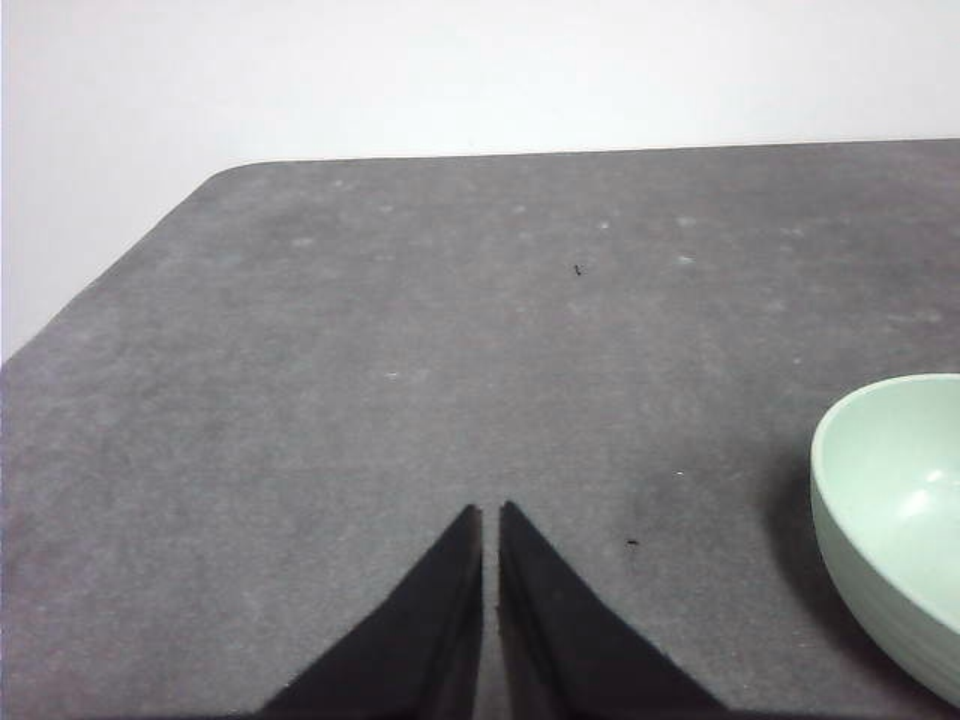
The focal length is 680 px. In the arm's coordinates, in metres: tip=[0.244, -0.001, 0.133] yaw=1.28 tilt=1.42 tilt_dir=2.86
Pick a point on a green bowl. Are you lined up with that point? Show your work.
Green bowl: at (900, 518)
Going straight down, the gripper lands: below the image
Offset right in the image ≈ 0.153 m
Offset up in the image ≈ 0.110 m
Image right, in the arm's axes = (cos(yaw), sin(yaw)) = (cos(1.28), sin(1.28)) = (0.287, 0.958)
Image up, in the arm's axes = (-sin(yaw), cos(yaw)) = (-0.958, 0.287)
Move = offset right · image right + offset up · image up = 0.153 · (0.287, 0.958) + 0.110 · (-0.958, 0.287) = (-0.061, 0.178) m
Goal = tip + move = (0.244, -0.001) + (-0.061, 0.178) = (0.183, 0.177) m
Distance to move = √((-0.061)² + 0.178²) = 0.188 m
Lined up (within 0.02 m)? 0.188 ≥ 0.02, so no
